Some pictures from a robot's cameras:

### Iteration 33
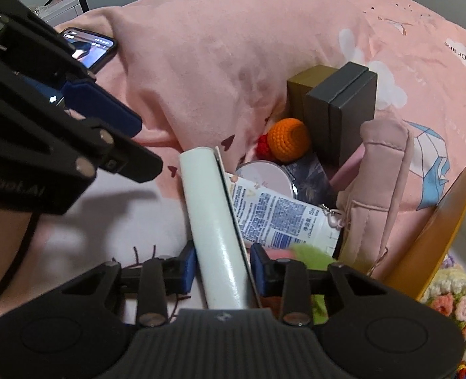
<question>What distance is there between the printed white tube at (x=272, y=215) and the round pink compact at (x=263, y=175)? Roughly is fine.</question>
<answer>~5cm</answer>

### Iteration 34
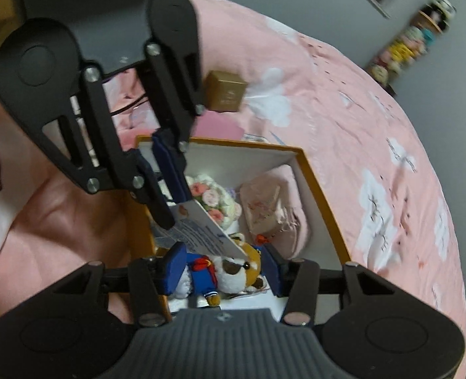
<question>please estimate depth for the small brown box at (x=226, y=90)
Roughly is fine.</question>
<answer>~39cm</answer>
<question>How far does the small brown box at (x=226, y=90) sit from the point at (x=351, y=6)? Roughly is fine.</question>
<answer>~174cm</answer>
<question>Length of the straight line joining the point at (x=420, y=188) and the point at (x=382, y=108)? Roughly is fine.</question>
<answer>~44cm</answer>
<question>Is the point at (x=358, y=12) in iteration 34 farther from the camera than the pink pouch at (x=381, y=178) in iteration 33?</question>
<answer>Yep</answer>
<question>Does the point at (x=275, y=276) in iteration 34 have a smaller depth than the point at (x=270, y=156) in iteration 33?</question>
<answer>Yep</answer>

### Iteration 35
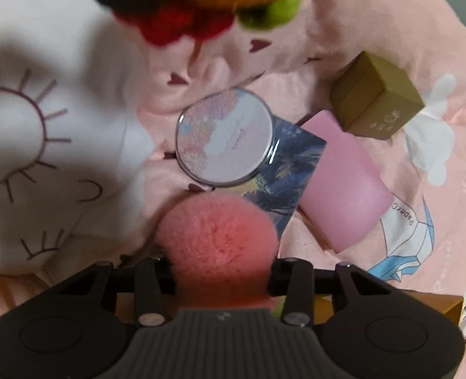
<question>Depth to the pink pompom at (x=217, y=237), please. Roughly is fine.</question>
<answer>~11cm</answer>
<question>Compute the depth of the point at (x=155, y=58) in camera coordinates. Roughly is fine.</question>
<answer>~13cm</answer>
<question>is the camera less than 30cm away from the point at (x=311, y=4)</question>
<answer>Yep</answer>
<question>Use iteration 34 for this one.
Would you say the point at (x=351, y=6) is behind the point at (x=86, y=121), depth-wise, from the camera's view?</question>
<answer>Yep</answer>
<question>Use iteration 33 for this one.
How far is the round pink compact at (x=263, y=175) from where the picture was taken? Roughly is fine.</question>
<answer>~22cm</answer>
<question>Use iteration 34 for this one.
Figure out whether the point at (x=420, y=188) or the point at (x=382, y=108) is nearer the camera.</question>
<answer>The point at (x=420, y=188)</answer>
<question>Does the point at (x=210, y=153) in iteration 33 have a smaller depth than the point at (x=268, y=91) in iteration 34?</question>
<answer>Yep</answer>
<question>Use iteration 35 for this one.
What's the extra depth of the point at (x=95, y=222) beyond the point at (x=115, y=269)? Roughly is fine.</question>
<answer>~4cm</answer>
